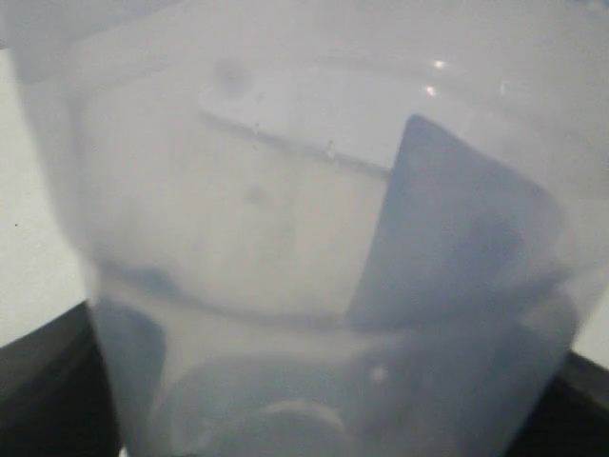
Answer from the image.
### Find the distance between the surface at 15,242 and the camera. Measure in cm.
Around 23.1 centimetres.

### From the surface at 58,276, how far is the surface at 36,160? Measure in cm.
Around 10.9 centimetres.

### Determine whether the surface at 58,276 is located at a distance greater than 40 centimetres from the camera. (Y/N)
N.

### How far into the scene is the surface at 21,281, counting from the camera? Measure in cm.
Around 21.1 centimetres.

